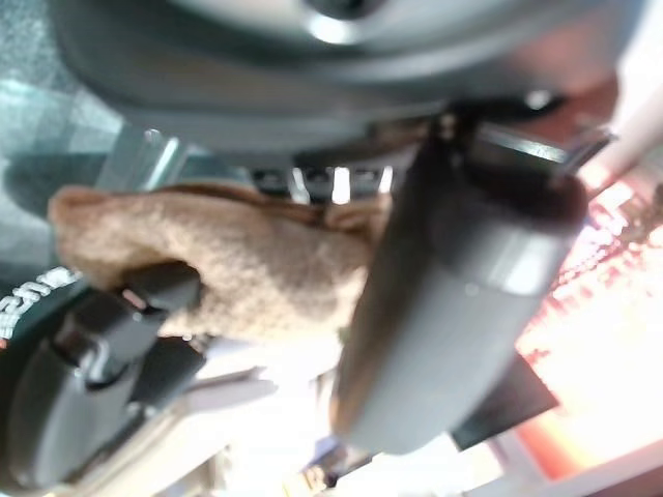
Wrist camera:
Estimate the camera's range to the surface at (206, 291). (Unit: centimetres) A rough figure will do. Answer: 16
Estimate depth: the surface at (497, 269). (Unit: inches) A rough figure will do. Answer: 2
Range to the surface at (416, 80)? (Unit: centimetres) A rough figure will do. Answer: 5
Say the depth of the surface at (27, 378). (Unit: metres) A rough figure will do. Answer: 0.15
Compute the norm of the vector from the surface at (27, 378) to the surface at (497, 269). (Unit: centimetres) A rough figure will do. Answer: 21
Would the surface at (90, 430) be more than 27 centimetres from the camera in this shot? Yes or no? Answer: no
